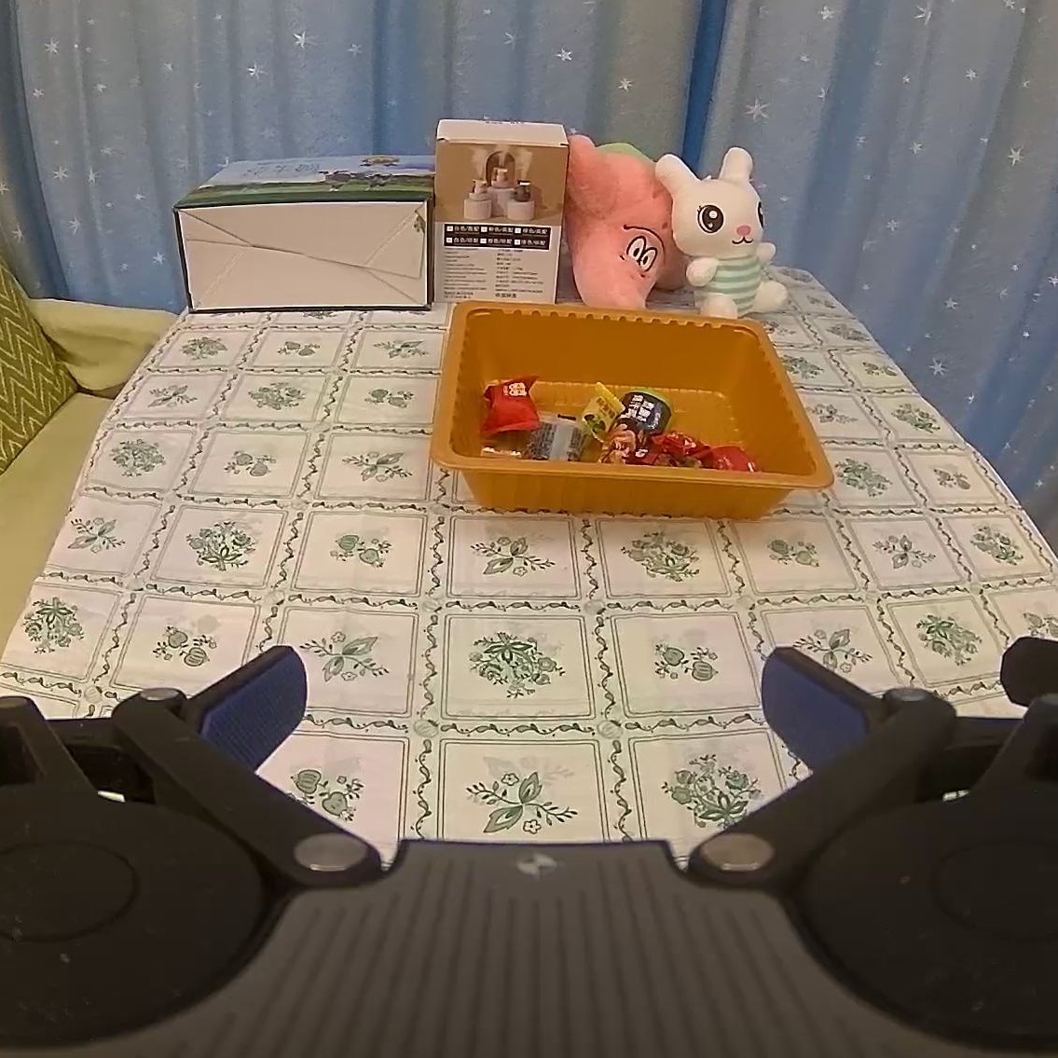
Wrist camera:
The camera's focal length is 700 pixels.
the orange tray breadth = 10.6 in.
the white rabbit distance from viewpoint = 25.7 in.
